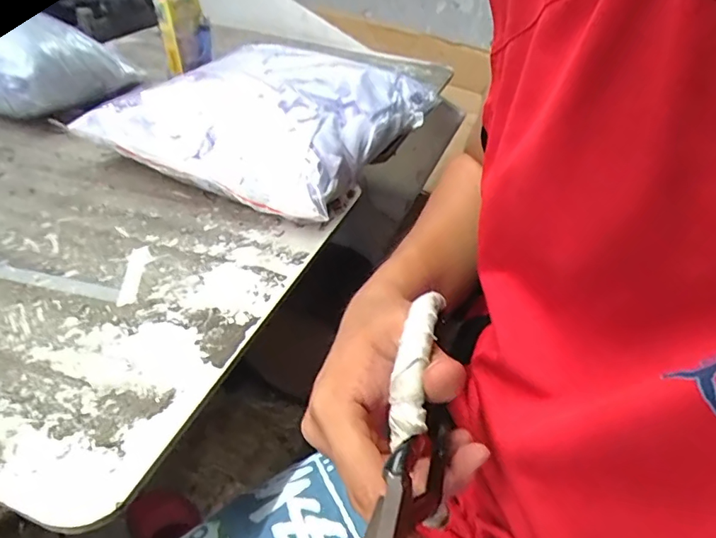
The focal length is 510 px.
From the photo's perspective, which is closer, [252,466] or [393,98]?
[393,98]

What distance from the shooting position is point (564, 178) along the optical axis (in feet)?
0.814

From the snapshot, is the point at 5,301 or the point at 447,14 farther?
the point at 447,14

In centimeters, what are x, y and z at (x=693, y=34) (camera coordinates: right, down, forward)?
(12.5, -8.7, 19.0)

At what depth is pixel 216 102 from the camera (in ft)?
1.674

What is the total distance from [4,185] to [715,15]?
1.864 feet

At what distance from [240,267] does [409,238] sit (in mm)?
148

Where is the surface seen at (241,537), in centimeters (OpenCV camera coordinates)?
(-9.0, 20.8, 39.6)

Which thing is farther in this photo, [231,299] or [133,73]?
[133,73]

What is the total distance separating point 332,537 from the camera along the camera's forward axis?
381 millimetres

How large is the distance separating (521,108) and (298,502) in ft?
1.087

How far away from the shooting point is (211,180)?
46.4 centimetres

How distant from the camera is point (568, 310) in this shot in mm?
272

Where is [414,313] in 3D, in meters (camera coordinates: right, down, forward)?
(0.026, 0.021, 0.237)

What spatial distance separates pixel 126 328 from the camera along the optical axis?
36.8 cm

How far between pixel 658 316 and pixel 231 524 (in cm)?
35.2

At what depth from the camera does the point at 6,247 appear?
1.399ft

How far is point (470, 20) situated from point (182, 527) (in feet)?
3.955

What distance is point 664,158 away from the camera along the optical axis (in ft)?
0.679

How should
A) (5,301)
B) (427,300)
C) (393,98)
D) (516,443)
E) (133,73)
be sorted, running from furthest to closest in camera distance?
(133,73)
(393,98)
(5,301)
(516,443)
(427,300)

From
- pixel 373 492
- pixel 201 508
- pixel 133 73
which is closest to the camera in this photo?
pixel 373 492

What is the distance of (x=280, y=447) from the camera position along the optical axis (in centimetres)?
117.2

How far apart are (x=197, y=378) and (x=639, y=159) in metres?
0.283
